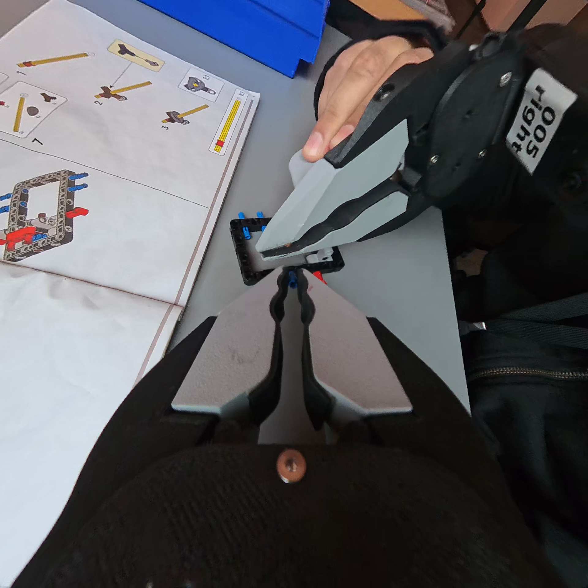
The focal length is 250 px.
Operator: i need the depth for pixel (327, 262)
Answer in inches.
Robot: Roughly 8.3in from the viewpoint.
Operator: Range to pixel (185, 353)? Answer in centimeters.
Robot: Approximately 7.9cm.
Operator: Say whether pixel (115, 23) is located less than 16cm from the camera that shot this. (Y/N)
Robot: N
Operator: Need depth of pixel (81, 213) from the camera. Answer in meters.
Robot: It's 0.162m away.
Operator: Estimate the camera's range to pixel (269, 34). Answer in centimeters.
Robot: 28.5cm from the camera.
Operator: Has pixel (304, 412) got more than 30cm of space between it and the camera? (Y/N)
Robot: N
